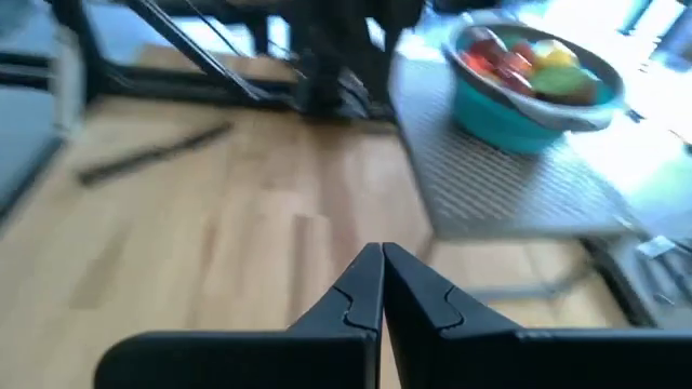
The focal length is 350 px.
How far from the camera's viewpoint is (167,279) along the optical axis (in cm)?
37.5

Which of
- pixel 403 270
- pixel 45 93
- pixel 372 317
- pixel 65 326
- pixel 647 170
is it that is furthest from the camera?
pixel 647 170

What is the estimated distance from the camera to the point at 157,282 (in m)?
0.371

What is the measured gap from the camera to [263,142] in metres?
0.547

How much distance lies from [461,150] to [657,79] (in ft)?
12.843

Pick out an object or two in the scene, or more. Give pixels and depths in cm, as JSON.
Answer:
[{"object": "fruit", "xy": [528, 57], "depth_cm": 38.9}]

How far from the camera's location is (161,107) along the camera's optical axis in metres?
0.566

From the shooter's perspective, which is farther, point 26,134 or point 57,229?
point 26,134

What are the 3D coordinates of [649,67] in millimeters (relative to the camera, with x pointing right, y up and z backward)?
(2719, 1173, -3190)

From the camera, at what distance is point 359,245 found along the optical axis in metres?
0.443

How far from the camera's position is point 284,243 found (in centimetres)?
42.9

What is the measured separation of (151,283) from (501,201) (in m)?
0.368

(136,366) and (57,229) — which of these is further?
(57,229)

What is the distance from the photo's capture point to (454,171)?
14.02 inches

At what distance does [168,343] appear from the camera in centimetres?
3.4

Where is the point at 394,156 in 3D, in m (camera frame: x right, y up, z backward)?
(0.067, 0.063, -0.572)

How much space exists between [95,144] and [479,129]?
513 millimetres

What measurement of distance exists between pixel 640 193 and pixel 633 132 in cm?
71.6
